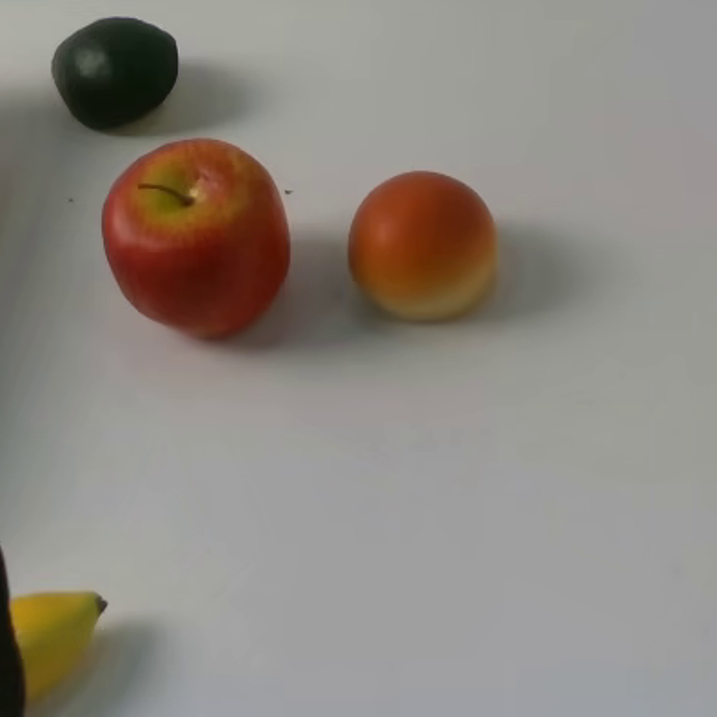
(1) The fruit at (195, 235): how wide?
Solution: around 7.6 centimeters
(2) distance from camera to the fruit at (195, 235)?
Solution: around 44.3 centimeters
